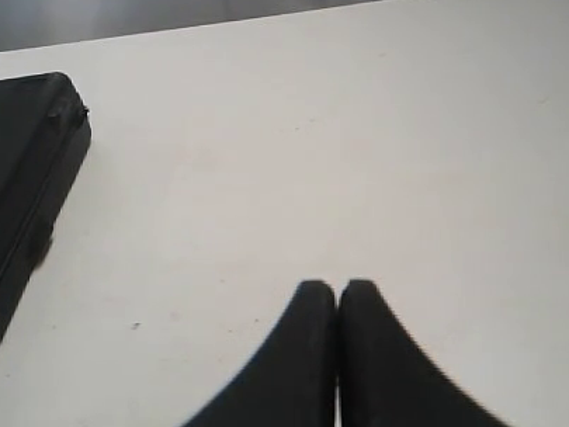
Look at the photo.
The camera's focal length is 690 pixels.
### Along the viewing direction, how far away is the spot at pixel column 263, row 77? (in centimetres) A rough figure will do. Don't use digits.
Fifty-six centimetres.

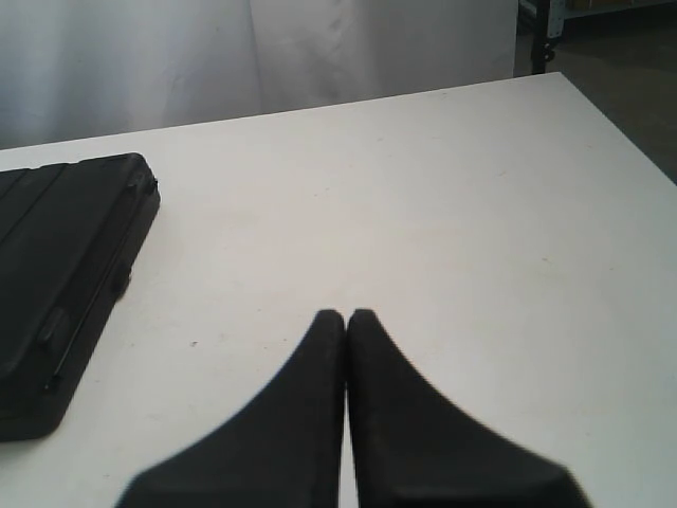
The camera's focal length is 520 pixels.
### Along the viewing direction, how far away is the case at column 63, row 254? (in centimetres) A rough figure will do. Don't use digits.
Thirty-six centimetres.

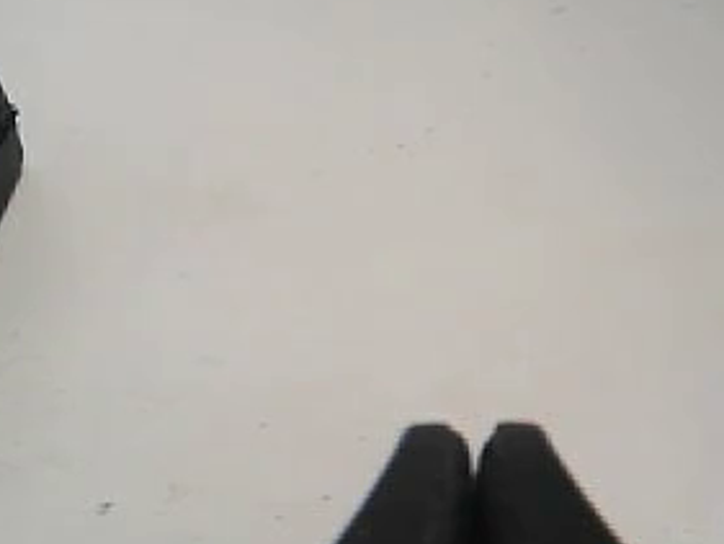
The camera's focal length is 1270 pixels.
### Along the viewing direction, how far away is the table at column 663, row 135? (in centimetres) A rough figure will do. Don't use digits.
Forty-seven centimetres.

